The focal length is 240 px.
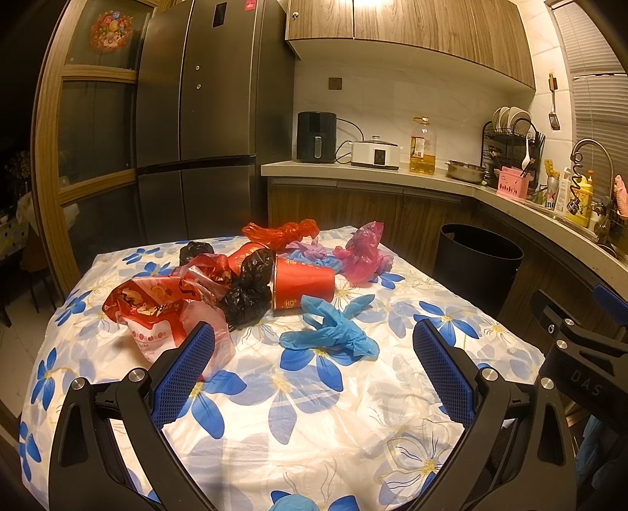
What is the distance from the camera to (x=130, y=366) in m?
0.198

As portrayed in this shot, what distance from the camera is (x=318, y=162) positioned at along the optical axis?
1.251m

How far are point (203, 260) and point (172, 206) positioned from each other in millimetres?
942

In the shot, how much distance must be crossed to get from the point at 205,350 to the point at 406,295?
0.363 meters

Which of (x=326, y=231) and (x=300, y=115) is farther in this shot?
(x=300, y=115)

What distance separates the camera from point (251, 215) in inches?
39.76

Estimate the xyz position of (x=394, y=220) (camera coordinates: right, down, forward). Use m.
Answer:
(0.368, -0.166, 1.048)

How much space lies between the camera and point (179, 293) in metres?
0.245

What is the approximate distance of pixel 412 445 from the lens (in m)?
0.160

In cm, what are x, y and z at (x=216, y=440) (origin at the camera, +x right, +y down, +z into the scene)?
(-8.3, 15.9, 15.3)

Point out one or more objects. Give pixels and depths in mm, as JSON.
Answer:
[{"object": "red cup", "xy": [303, 285], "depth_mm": 325}, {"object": "black bag", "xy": [251, 289], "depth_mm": 307}]

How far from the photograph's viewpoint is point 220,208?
100.9cm

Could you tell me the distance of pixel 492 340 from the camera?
0.281m

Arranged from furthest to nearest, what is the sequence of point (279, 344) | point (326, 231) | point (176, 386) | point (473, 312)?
point (326, 231) > point (473, 312) > point (279, 344) > point (176, 386)

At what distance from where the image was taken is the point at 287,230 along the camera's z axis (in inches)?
19.81

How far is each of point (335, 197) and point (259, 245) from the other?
2.341 ft

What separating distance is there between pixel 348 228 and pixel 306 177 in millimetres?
404

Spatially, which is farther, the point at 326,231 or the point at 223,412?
the point at 326,231
